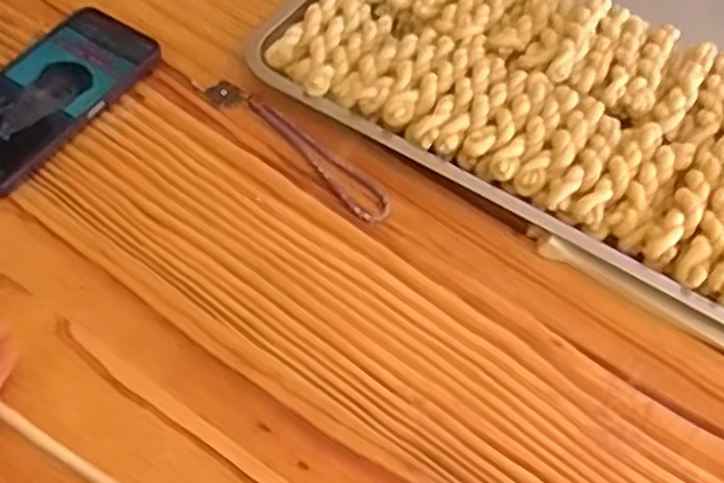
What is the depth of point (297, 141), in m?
0.526
